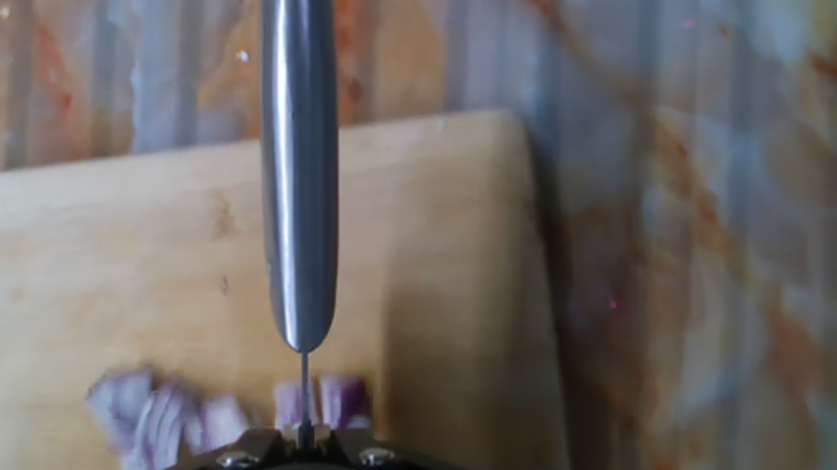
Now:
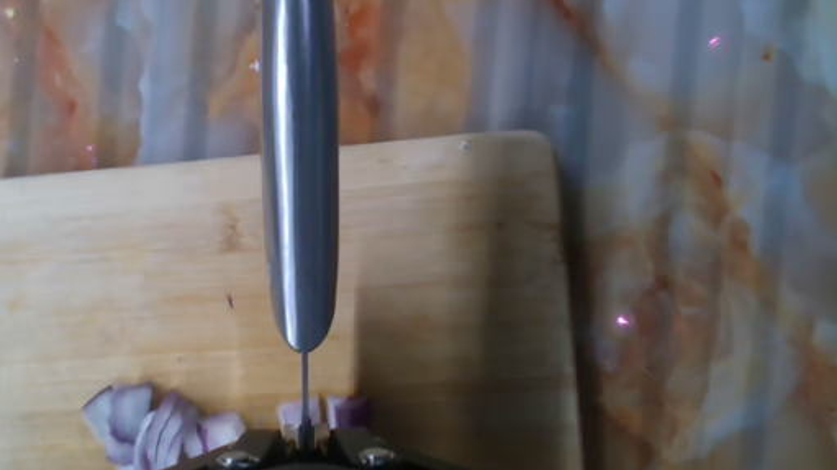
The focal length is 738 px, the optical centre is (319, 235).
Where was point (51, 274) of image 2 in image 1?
[51, 263]
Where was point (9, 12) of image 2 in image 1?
[4, 11]
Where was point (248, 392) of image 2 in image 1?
[243, 369]
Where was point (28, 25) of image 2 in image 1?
[22, 24]
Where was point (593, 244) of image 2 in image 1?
[569, 219]
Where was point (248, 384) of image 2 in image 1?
[243, 363]
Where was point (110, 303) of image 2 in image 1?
[109, 289]
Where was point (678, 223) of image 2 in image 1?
[650, 196]
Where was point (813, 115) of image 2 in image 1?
[774, 89]
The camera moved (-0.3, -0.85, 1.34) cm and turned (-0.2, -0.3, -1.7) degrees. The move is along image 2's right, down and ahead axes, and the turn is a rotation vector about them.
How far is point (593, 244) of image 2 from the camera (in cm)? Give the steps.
Same point in image 1: (569, 219)
Lens distortion: small
With the camera's turn undone = (569, 219) rotated by (0.2, 0.3, 1.7) degrees = (574, 224)
Parallax in y = 224 - 244 = -20 px
Pixels from centre = 224 - 235 = -11 px
Depth = (focal length · move down - pixels from centre · move ahead) / parallax = (738 · (-0.85) - (-11) · 1.34) / (-20) = (-627.3 - (-14.74)) / (-20) = -612.56 / (-20) = 30.6 cm
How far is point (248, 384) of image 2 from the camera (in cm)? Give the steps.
Same point in image 1: (243, 363)
Lens distortion: small
With the camera's turn undone = (243, 363) rotated by (0.2, 0.3, 1.7) degrees = (243, 358)
Parallax in y = 358 - 384 = -26 px
Pixels from centre = 358 - 235 = 123 px
Depth = (focal length · move down - pixels from centre · move ahead) / parallax = (738 · (-0.85) - 123 · 1.34) / (-26) = (-627.3 - 164.82) / (-26) = -792.12 / (-26) = 30.5 cm
